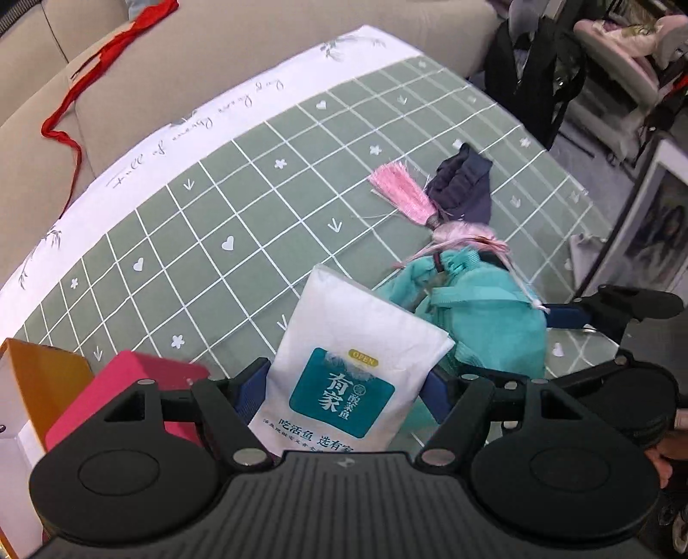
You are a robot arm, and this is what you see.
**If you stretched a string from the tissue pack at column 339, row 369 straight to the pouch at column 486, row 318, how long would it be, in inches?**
Approximately 4 in.

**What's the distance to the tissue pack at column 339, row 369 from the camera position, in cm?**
12 cm from the camera.

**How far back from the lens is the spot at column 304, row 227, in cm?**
The camera is 30 cm from the spot at column 304, row 227.

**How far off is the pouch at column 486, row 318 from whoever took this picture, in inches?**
Looks like 7 in.

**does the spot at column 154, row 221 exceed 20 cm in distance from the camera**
yep

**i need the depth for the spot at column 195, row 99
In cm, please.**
About 37 cm from the camera.

